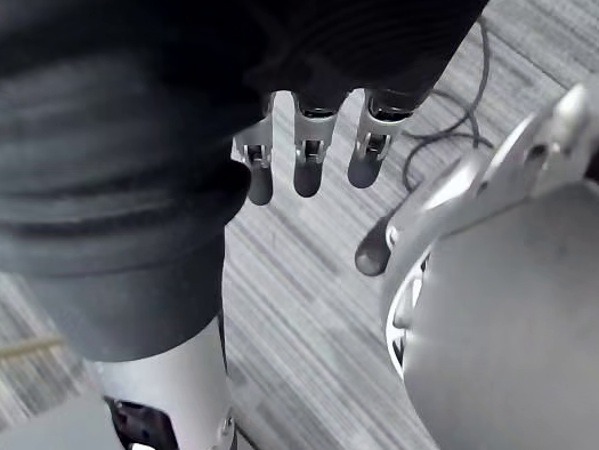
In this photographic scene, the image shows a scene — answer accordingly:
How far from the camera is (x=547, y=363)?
91 millimetres

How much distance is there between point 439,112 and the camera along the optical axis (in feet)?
1.845

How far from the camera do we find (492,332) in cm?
10.6

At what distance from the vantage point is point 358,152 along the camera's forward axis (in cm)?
17.7

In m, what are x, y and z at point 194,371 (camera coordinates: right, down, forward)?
(-0.020, 0.027, 0.064)

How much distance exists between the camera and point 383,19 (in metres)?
0.063

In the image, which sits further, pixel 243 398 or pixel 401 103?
pixel 243 398

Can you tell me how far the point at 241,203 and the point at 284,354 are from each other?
61.3 cm

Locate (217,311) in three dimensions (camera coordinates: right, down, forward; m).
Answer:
(-0.016, 0.017, 0.068)

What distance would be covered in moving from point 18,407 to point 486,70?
120.1cm

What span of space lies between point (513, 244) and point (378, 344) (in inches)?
20.07

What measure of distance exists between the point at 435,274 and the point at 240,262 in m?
0.545

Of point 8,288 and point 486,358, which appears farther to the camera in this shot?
point 8,288

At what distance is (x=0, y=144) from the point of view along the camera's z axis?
0.126 ft

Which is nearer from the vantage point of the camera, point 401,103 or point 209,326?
point 209,326

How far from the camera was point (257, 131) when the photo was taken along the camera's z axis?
159mm

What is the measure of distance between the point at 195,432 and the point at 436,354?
0.293 ft

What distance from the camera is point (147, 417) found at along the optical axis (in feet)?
0.198

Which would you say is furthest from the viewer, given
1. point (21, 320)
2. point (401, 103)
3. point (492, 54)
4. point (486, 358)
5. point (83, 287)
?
point (21, 320)

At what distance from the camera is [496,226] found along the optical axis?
0.123 meters

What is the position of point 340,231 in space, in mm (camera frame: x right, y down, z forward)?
(70, 12, 603)

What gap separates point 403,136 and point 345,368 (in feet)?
1.320

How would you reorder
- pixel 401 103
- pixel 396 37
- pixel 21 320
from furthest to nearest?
pixel 21 320 > pixel 401 103 > pixel 396 37
